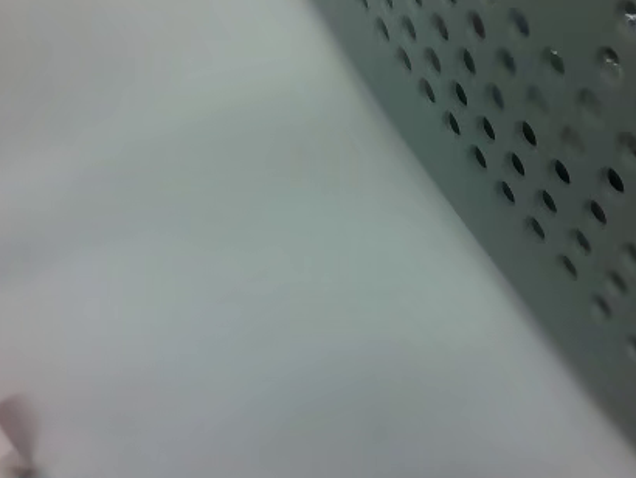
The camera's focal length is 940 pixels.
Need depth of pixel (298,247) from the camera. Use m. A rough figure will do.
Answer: 0.24
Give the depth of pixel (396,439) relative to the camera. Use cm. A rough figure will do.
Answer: 21
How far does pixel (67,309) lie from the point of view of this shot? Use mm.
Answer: 228
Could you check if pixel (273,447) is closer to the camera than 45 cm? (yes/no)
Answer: Yes
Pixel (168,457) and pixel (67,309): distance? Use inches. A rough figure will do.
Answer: 2
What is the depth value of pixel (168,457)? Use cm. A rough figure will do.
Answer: 21
